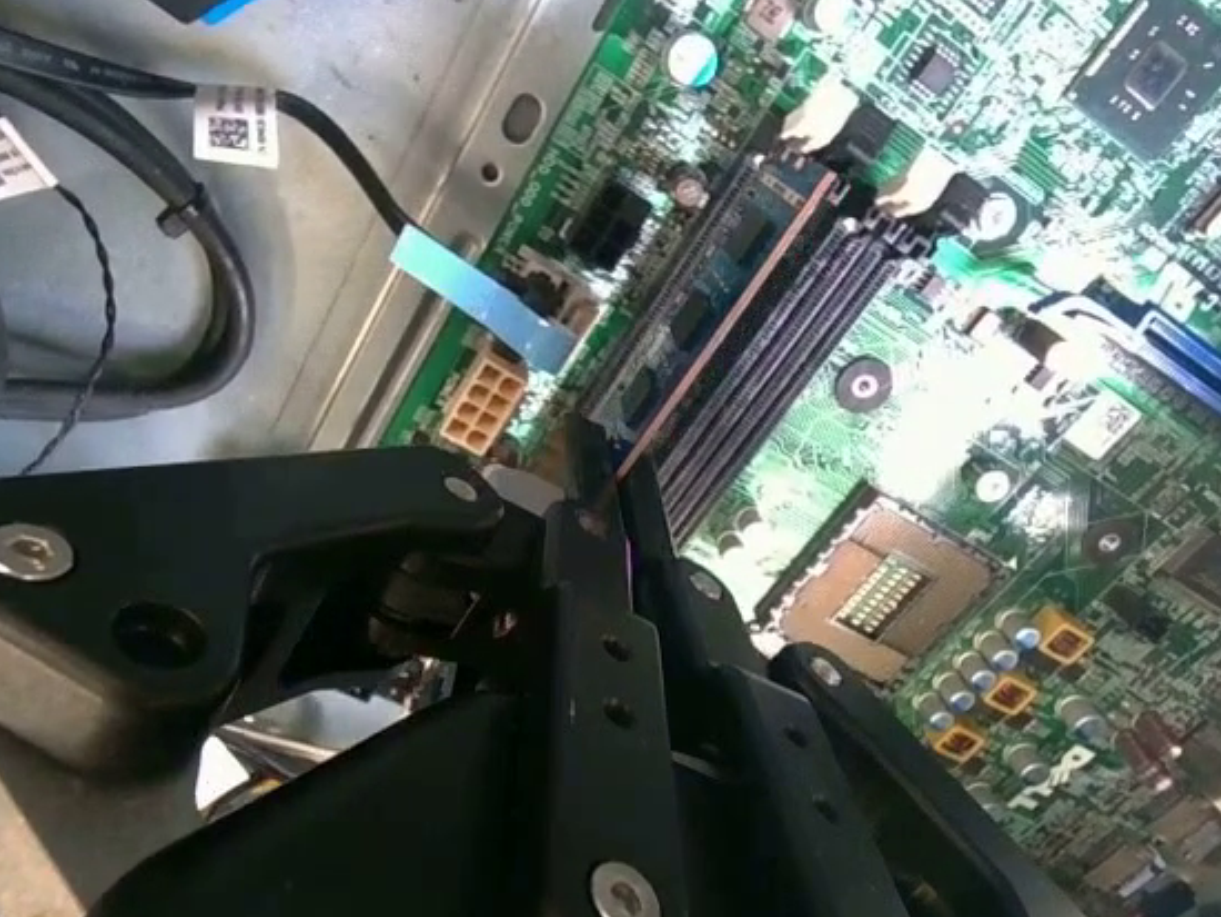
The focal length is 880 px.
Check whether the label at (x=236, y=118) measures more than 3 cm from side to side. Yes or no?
No.

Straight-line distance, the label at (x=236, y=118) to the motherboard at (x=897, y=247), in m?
0.115 m.

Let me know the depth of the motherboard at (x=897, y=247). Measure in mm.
153 mm.

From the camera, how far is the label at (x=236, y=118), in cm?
14.5 cm.

